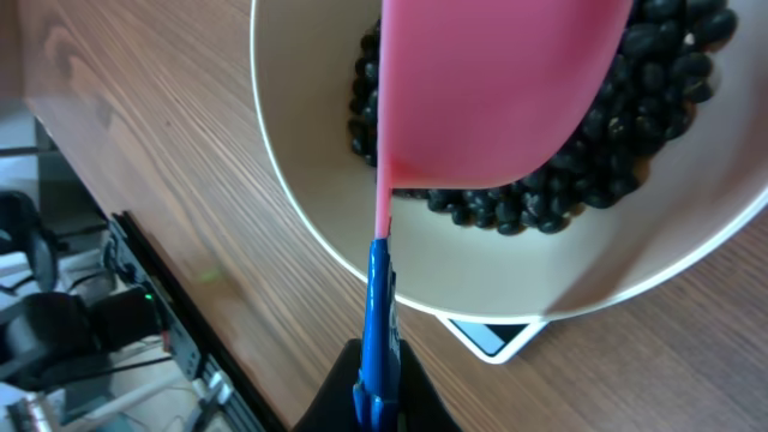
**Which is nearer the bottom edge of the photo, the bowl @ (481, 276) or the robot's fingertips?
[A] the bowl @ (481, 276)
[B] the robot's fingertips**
[B]

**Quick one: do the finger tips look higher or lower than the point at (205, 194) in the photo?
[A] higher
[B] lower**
[B]

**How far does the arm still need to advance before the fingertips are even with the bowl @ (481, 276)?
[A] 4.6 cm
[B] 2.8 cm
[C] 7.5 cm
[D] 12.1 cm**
[A]

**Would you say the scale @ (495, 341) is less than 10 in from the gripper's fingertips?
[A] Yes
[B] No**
[A]

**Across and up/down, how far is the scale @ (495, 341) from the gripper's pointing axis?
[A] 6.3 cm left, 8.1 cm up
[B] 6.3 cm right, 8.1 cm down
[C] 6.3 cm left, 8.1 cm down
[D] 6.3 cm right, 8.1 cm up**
[B]

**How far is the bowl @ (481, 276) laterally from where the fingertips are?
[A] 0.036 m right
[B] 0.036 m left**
[A]

